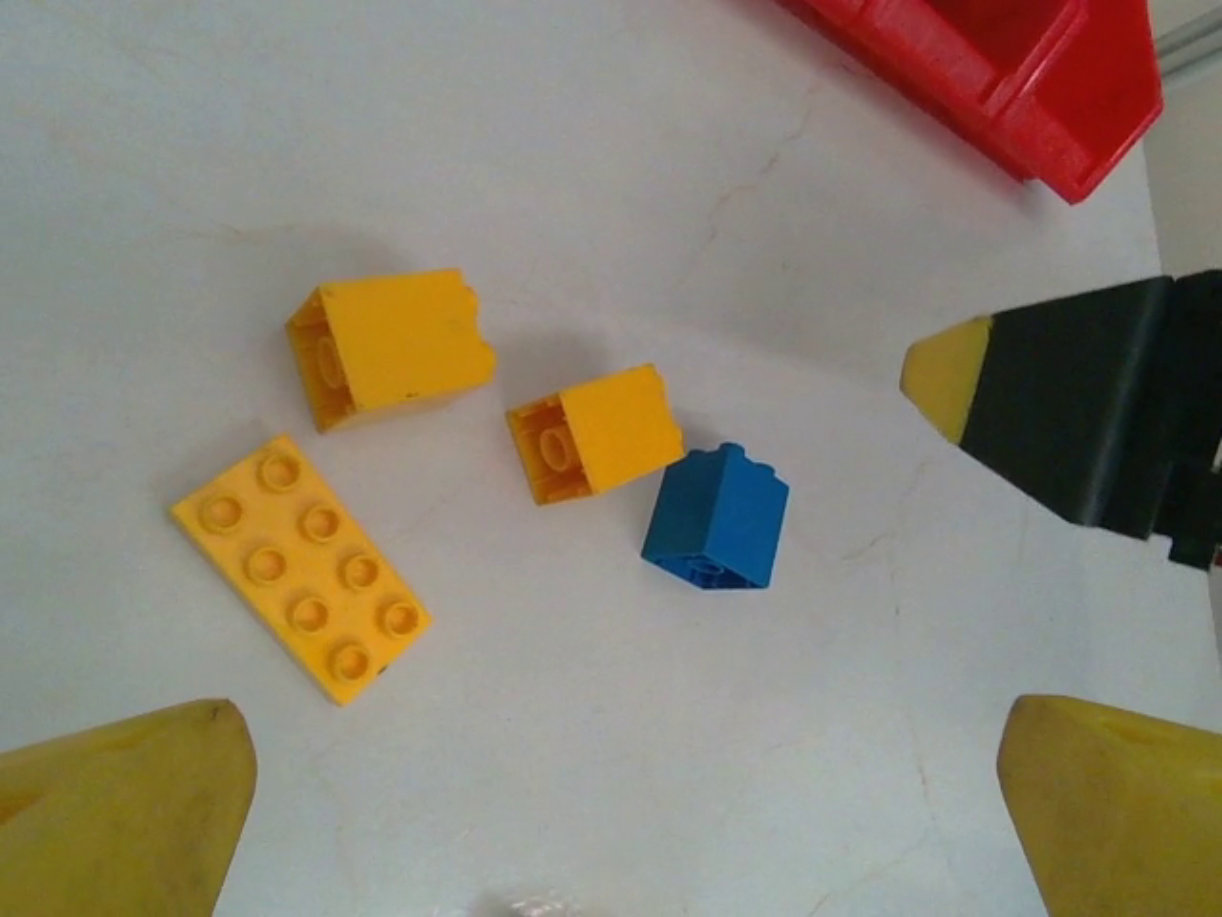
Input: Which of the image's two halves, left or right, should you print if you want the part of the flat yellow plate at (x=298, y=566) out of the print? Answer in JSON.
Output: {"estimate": "right"}
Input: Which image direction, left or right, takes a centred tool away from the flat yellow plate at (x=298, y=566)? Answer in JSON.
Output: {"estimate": "right"}
